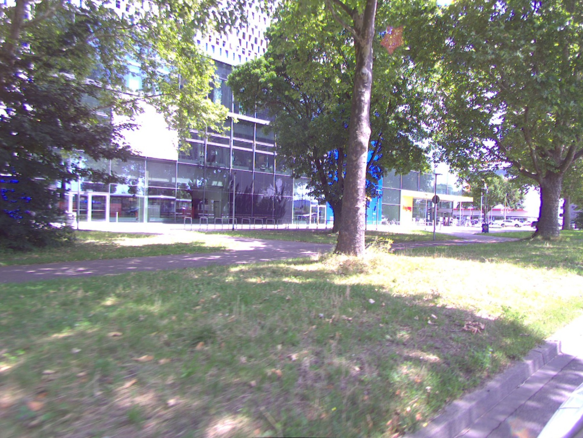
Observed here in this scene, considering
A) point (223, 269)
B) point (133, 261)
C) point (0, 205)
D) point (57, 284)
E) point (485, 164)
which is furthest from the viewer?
point (485, 164)

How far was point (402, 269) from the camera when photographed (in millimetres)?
7991

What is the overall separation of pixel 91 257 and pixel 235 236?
9.96m

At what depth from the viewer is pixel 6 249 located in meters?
12.8

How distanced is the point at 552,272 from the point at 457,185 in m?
26.2

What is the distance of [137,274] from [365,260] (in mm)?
4990

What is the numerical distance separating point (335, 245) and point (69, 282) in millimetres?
5712

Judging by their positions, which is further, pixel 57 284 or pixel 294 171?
pixel 294 171

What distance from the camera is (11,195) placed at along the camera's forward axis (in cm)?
1260

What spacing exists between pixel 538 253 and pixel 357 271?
25.5 ft

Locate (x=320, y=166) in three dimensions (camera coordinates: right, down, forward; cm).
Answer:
(249, -426, 3049)

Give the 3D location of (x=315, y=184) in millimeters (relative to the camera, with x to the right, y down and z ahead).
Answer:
(1826, -2564, 27815)

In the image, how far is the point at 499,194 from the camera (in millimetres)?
71517

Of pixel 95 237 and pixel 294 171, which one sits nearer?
pixel 95 237

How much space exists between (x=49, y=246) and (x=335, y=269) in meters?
11.9

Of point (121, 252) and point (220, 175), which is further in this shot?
point (220, 175)

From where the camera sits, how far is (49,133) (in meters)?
12.3

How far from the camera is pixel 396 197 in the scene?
256 feet

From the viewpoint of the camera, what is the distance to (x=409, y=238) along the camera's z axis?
2485 centimetres

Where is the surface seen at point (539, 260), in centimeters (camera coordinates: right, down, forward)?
(695, 111, 1014)

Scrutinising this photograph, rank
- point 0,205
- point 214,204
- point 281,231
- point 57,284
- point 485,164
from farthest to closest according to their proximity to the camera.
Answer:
point 214,204, point 485,164, point 281,231, point 0,205, point 57,284

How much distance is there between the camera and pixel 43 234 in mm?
13788

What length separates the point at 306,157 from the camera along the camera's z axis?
2867 centimetres
